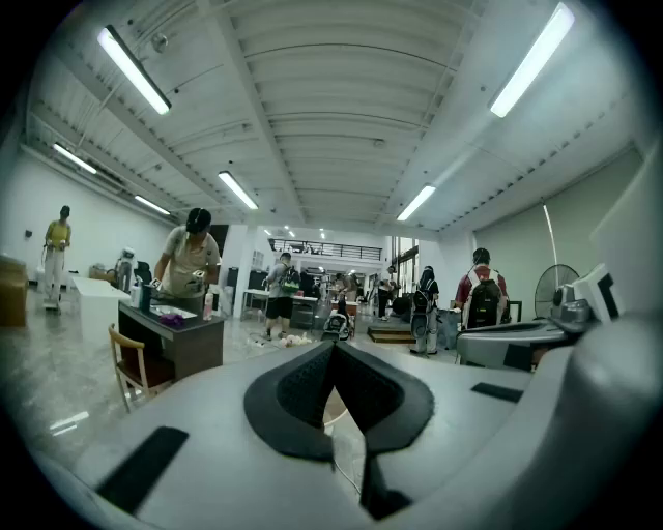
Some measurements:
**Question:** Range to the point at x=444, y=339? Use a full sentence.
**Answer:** In camera coordinates, the point at x=444, y=339 has a depth of 253.8 cm.

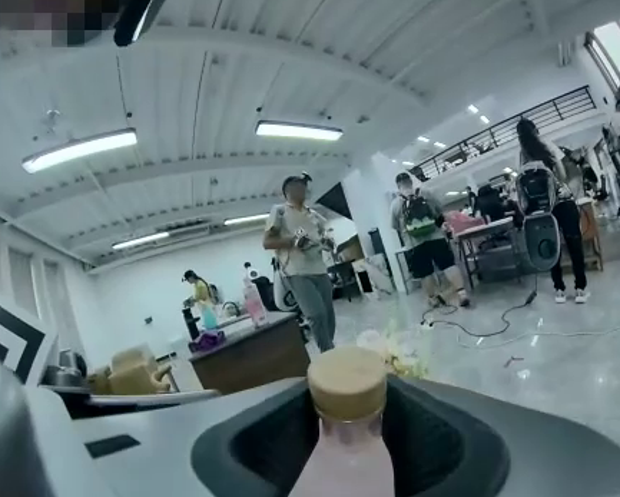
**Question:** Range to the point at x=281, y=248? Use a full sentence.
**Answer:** In camera coordinates, the point at x=281, y=248 has a depth of 172.1 cm.

